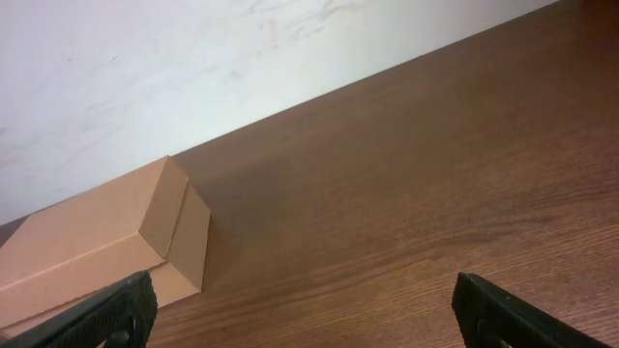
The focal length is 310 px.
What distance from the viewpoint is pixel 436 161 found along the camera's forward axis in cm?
35.3

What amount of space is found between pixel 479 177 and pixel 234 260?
271 millimetres

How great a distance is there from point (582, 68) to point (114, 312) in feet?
1.733

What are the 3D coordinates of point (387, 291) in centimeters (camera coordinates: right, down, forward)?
(6.6, 9.7, 25.6)

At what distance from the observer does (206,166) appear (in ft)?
1.806

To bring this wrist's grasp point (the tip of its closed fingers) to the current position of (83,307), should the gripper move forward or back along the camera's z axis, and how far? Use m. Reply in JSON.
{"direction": "back", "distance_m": 0.026}

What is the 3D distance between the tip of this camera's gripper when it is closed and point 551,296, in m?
0.209

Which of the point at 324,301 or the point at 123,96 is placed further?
the point at 123,96

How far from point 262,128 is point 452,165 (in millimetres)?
355

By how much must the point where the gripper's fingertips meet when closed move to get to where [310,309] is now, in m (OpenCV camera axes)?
(0.004, 0.082, 0.173)

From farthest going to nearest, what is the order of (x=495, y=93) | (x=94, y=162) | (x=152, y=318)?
(x=94, y=162) → (x=495, y=93) → (x=152, y=318)

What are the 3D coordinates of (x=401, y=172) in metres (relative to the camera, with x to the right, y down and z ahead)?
(0.109, 0.000, 0.360)

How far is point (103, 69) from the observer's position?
536 millimetres

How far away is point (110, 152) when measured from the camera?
62.4 centimetres

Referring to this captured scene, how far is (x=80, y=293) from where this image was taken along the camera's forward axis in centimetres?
28.5

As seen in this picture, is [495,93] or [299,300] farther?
[495,93]

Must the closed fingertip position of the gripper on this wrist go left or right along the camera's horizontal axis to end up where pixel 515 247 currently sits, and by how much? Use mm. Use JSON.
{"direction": "right", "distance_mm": 165}

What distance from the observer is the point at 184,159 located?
607 millimetres

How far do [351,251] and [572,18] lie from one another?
0.531 meters

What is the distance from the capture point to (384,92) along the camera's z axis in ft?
1.726

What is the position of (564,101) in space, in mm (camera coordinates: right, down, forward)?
(293, -81, 354)

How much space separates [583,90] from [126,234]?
50.3 cm

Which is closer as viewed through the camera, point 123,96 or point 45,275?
point 45,275

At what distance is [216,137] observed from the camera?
635 millimetres

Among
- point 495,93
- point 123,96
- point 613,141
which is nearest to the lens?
point 613,141

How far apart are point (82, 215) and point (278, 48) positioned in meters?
0.394

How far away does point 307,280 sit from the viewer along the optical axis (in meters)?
0.292
